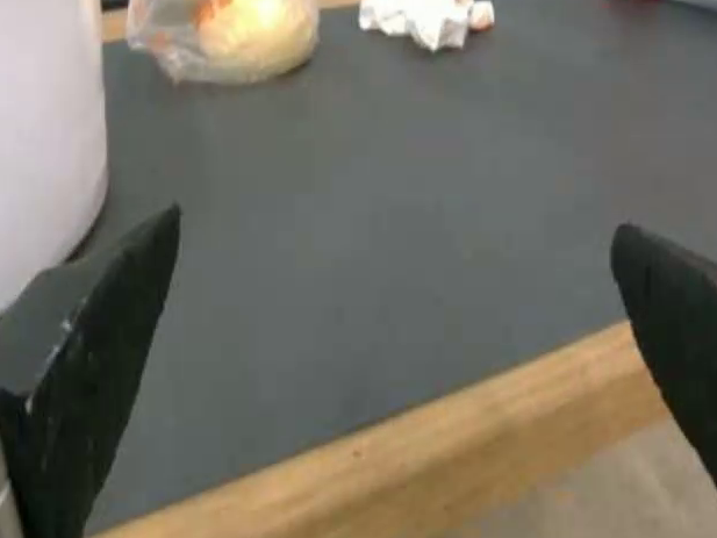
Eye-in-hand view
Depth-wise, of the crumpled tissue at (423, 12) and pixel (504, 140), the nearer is pixel (504, 140).
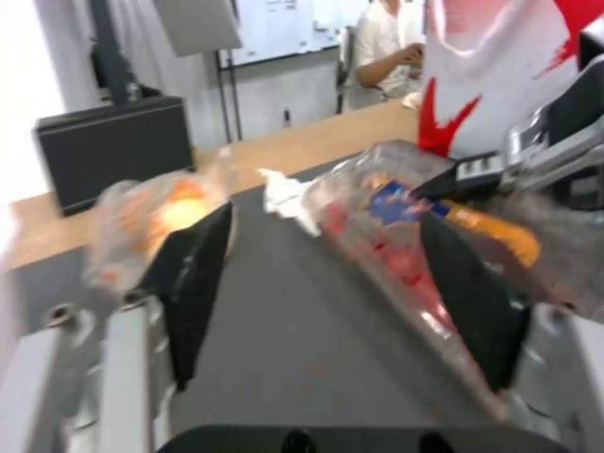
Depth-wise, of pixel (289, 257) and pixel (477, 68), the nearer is pixel (289, 257).
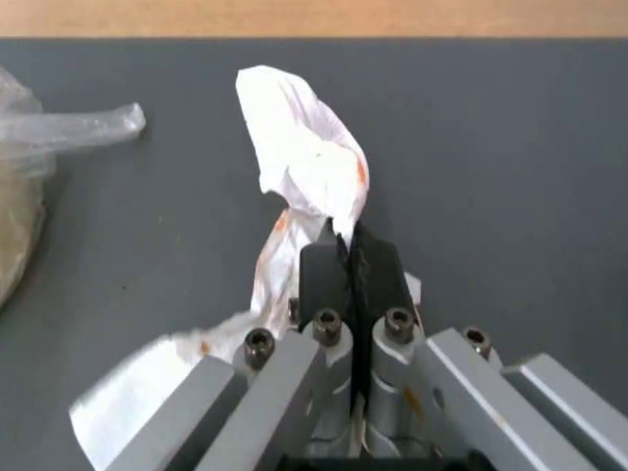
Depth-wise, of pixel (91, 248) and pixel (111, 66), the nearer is pixel (91, 248).
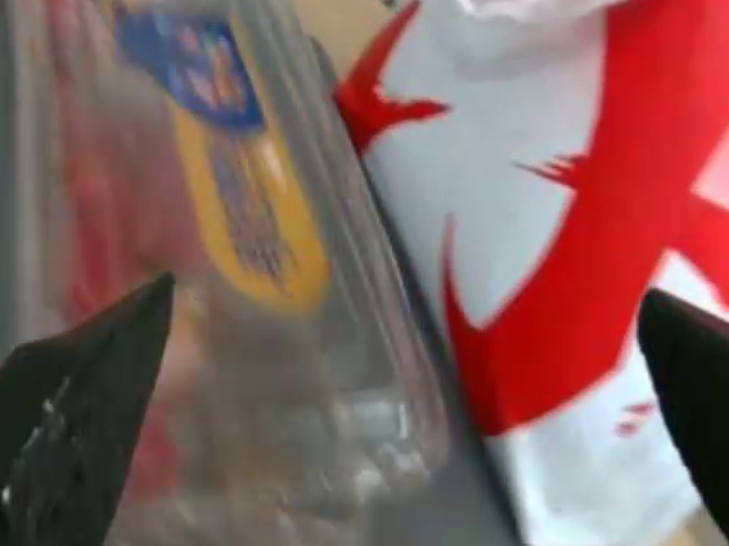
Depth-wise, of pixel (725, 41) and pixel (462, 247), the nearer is pixel (725, 41).
